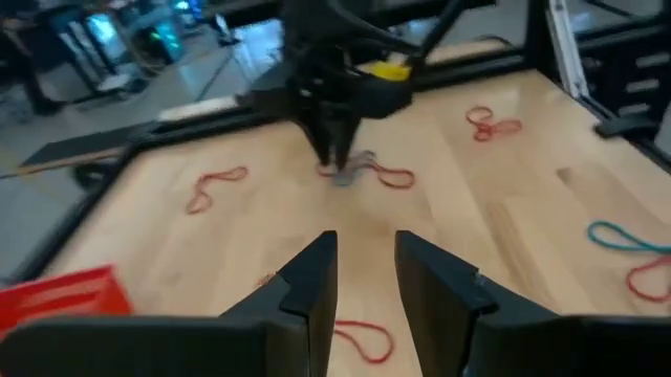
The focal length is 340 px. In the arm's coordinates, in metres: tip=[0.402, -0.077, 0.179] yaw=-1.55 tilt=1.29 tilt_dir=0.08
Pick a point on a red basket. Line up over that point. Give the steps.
Red basket: pixel (85, 292)
Spot straight below the gripper: below the image
Gap right in the image ≈ -0.301 m
Gap up in the image ≈ 0.134 m
Image right, in the arm's axes = (cos(yaw), sin(yaw)) = (cos(-1.55), sin(-1.55)) = (0.021, -1.000)
Image up, in the arm's axes = (-sin(yaw), cos(yaw)) = (1.000, 0.021)
Move = gap right × image right + gap up × image up = -0.301 × (0.021, -1.000) + 0.134 × (1.000, 0.021) = (0.128, 0.304) m
Target = tip + move = (0.402, -0.077) + (0.128, 0.304) = (0.530, 0.227) m
Distance to move = √(0.128² + 0.304²) = 0.330 m
Lined up before the move (within 0.02 m)? 0.330 ≥ 0.02, so no
